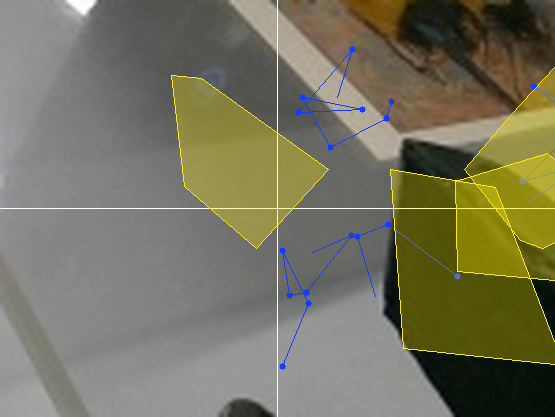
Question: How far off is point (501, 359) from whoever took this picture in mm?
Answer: Around 85 mm

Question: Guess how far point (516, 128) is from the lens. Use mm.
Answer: Around 198 mm

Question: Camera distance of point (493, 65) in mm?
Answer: Around 215 mm

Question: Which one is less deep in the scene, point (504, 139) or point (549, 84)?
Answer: Point (504, 139)

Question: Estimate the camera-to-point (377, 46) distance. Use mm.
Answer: Around 192 mm

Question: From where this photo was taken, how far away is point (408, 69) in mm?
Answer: Around 190 mm

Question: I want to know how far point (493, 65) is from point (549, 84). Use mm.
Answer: Around 18 mm

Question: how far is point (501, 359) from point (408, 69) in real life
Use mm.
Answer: Around 115 mm

